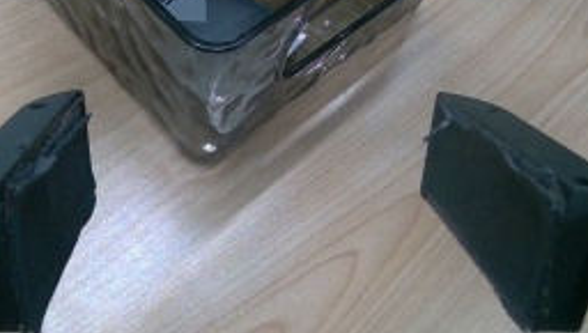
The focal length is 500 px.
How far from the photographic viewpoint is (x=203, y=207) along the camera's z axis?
191 millimetres

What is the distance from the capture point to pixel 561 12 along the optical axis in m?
0.28

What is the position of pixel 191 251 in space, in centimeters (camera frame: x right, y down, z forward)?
(-3.8, 3.1, 18.4)

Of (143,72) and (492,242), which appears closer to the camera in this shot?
(492,242)

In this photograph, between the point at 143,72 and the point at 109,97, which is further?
the point at 109,97

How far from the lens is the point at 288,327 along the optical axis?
0.592 ft

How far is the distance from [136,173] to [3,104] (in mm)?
64

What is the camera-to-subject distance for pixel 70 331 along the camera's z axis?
163mm

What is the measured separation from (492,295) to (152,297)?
12.7 centimetres

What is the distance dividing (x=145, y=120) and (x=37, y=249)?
5.14 inches

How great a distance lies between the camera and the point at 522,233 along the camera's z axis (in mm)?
87

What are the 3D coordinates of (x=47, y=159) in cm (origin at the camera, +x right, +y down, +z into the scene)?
(-4.2, -0.1, 7.9)

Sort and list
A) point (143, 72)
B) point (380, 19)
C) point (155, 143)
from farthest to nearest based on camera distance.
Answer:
1. point (380, 19)
2. point (155, 143)
3. point (143, 72)

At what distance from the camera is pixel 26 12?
211 mm

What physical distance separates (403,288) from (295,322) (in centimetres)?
4.3

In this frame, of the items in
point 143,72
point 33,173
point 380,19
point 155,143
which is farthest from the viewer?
point 380,19

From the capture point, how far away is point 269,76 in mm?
172

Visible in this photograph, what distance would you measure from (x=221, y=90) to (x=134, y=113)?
67 millimetres

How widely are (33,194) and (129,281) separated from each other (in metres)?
0.11

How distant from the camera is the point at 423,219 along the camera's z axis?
210mm

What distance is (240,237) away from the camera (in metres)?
0.19

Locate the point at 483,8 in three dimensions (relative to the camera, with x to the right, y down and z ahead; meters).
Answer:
(0.098, -0.083, 0.269)

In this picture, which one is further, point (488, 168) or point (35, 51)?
point (35, 51)
